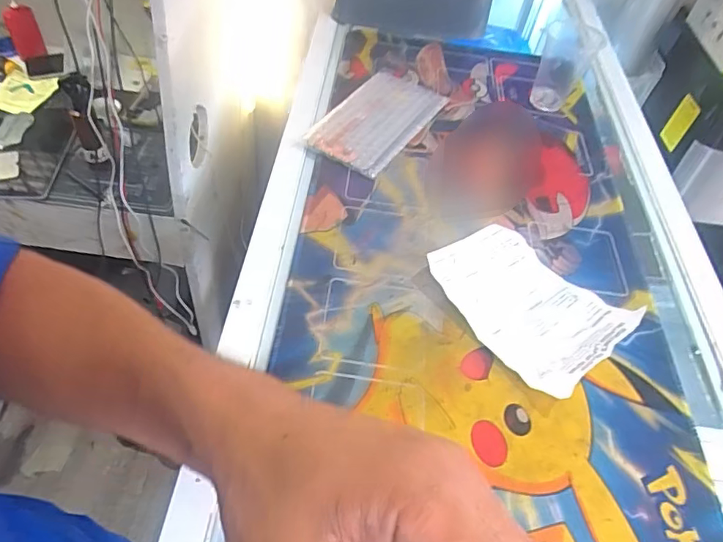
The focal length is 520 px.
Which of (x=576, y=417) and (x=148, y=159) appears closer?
(x=576, y=417)

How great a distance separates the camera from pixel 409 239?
44.9 centimetres

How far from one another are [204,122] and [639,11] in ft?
2.376

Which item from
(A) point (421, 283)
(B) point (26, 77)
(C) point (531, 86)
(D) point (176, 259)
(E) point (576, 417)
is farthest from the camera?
(B) point (26, 77)

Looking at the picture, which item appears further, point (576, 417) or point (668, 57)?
point (668, 57)

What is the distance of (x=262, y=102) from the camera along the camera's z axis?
112.3 cm

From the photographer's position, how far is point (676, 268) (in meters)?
0.478

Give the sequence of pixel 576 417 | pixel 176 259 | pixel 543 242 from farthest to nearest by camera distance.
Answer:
pixel 176 259, pixel 543 242, pixel 576 417

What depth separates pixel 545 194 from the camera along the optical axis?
511 millimetres

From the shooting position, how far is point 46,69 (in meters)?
1.051

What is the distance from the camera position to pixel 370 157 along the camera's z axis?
1.632 feet

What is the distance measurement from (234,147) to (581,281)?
36.90 inches

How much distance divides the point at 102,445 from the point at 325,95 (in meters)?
1.130

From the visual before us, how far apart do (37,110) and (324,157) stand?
759 mm

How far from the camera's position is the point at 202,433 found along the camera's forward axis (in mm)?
193

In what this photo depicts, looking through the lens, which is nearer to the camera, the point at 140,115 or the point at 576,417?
the point at 576,417

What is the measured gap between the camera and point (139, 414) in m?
0.234

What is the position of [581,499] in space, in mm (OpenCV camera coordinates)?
(137, 142, 330)

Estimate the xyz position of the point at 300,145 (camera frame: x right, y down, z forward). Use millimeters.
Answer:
(-61, -125, 510)

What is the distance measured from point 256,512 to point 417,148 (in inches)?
16.83

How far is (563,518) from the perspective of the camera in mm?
321

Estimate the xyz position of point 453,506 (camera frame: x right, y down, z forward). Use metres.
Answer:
(0.026, 0.067, 0.148)

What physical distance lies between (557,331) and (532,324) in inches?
0.75
